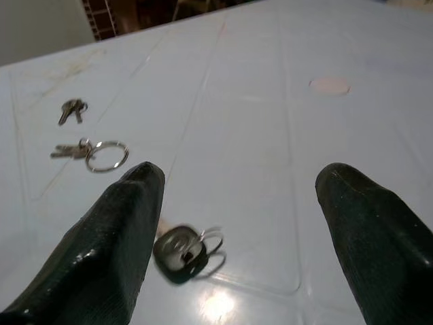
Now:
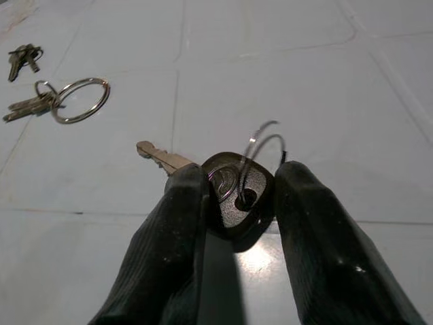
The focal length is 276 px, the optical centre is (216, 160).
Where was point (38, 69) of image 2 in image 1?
[81, 121]
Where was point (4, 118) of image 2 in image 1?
[51, 155]
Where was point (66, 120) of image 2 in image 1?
[93, 168]
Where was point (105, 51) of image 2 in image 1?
[131, 122]
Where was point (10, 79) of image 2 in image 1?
[59, 123]
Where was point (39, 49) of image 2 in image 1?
[84, 104]
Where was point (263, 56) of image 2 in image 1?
[233, 161]
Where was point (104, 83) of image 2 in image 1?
[125, 150]
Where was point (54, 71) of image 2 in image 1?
[92, 125]
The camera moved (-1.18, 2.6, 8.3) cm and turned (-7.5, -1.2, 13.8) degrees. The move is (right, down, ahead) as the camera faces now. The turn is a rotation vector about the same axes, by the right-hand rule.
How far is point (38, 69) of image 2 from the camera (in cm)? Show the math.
Match in image 1: (81, 121)
Lens distortion: small
With the camera's turn undone = (81, 121) rotated by (7.5, 1.2, -13.8) degrees = (76, 118)
Parallax in y = 118 - 69 = 49 px
Pixels from centre = 118 - 160 = -42 px
Depth = (focal length * move down - pixels from centre * move ahead) / parallax = (276 * 2.6 - (-42) * 8.3) / 49 = (717.6 - (-348.6)) / 49 = 1066.2 / 49 = 21.8 cm
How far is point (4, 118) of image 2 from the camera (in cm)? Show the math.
Match in image 1: (51, 155)
Lens distortion: small
With the camera's turn undone = (51, 155) rotated by (7.5, 1.2, -13.8) degrees = (58, 158)
Parallax in x = 58 - 4 = 54 px
Pixels from centre = 58 - 216 = -158 px
Depth = (focal length * move right - pixels from centre * move ahead) / parallax = (276 * (-1.18) - (-158) * 8.3) / 54 = (-325.68 - (-1311.4)) / 54 = 985.72 / 54 = 18.3 cm
